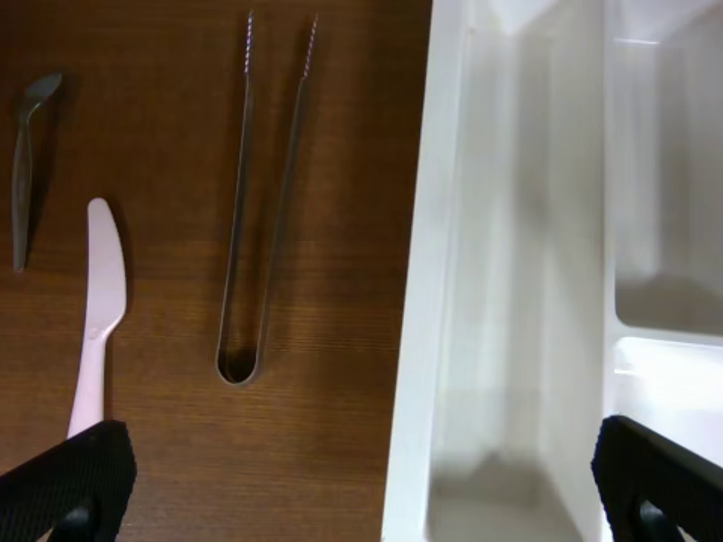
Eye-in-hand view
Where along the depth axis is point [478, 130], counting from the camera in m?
~0.29 metres
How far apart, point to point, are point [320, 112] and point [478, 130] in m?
~0.10 metres
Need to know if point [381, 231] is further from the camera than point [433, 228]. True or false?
True
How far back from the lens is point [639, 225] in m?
~0.28 metres
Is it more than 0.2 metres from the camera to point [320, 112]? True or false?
True
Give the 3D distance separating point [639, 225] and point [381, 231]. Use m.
~0.15 metres
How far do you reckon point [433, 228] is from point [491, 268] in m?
~0.06 metres
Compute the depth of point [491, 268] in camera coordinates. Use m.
~0.27 metres
